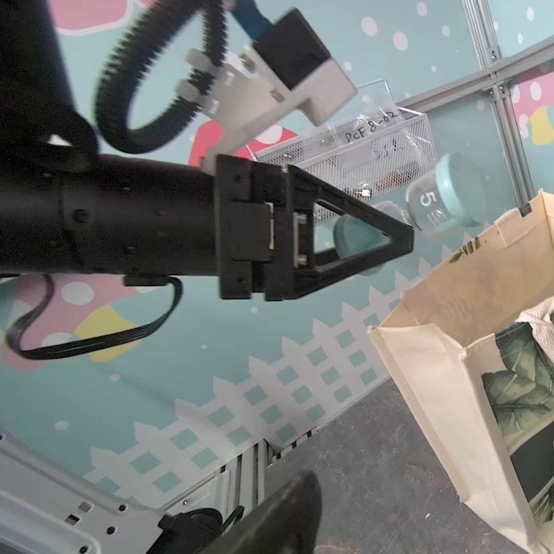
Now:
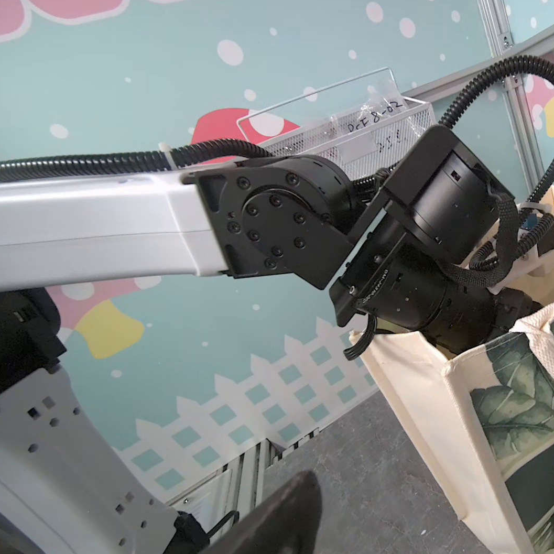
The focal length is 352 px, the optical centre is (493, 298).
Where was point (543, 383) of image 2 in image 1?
[542, 368]
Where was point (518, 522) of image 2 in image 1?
[521, 494]
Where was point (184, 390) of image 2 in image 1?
[182, 392]
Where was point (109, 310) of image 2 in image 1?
[108, 314]
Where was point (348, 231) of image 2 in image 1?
moved
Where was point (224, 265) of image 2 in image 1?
moved
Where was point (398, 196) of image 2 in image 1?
moved
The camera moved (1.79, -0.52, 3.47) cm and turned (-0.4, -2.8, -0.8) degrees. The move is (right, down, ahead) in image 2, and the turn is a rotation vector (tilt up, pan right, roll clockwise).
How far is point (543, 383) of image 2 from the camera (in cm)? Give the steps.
In image 1: (542, 368)
Lens distortion: small
With the camera's turn undone = (542, 368) rotated by (0.4, 2.8, 0.8) degrees = (559, 367)
Disparity in x = 559 - 543 = 16 px
Pixels from centre = 559 - 493 = 66 px
Depth = (focal length · move right - pixels from centre · move ahead) / disparity = (352 · 1.79 - 66 · 3.47) / 16 = (630.08 - 229.02) / 16 = 401.06 / 16 = 25.1 cm
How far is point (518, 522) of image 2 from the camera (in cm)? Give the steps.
In image 1: (521, 494)
Lens distortion: small, but non-square pixels can throw off triangulation
Depth ≈ 28.2 cm
